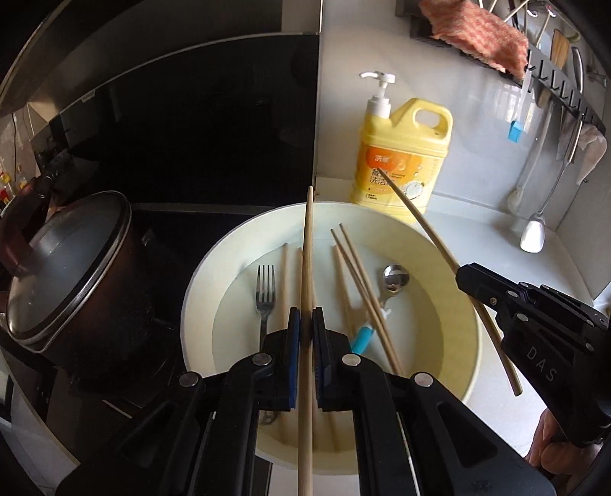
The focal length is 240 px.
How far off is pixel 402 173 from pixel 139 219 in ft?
1.628

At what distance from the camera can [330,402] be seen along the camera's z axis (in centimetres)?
6.4

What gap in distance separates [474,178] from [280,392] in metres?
0.517

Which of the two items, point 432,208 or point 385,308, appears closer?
point 385,308

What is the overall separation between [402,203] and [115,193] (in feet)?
1.295

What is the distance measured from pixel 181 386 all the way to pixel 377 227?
28.3 cm

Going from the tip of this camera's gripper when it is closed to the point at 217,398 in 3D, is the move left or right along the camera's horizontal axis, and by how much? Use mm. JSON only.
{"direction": "left", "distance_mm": 29}

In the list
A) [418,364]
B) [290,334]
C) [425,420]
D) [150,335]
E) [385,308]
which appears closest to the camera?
[425,420]

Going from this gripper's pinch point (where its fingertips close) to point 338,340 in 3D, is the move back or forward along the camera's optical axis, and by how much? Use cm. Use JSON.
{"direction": "back", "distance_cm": 4.0}

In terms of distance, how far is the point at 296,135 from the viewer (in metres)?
0.299

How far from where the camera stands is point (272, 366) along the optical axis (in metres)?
0.074

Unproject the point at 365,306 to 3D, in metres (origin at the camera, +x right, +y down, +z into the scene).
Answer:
(0.068, 0.058, 0.254)

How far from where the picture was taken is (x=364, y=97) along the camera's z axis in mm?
312

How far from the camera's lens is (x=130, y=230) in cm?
15.6

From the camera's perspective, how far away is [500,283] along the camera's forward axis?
0.105 metres

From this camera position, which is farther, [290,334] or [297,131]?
[297,131]

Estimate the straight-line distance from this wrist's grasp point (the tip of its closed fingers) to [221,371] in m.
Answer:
0.131

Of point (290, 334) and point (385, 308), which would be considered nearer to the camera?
point (290, 334)

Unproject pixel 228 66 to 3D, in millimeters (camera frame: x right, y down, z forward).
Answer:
(-102, -251, 223)

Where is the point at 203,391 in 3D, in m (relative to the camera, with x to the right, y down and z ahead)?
(-0.033, 0.044, 0.062)

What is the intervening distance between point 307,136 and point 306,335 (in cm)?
27.9

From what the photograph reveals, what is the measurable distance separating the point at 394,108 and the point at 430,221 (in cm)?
22.4

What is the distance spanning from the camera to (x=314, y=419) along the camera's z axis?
172mm

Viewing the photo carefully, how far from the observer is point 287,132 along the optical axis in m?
0.297

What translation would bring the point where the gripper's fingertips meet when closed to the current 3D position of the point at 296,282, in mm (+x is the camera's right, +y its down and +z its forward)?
(-10, -3, 143)

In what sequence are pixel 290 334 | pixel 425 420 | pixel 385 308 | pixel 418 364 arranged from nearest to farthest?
1. pixel 425 420
2. pixel 290 334
3. pixel 418 364
4. pixel 385 308

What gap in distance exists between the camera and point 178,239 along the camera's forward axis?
14.02 inches
